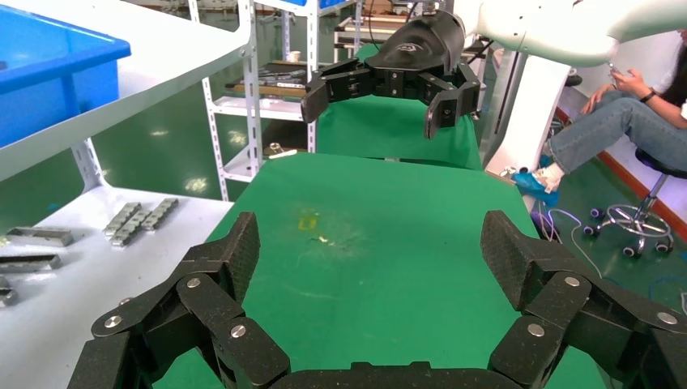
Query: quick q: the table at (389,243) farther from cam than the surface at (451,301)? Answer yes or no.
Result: Yes
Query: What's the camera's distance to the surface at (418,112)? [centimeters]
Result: 142.7 cm
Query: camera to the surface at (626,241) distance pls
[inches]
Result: 80.8 in
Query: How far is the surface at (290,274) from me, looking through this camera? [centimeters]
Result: 56.1 cm
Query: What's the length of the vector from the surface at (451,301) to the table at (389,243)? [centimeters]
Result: 15.3 cm
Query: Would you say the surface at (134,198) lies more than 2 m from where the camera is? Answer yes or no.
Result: No
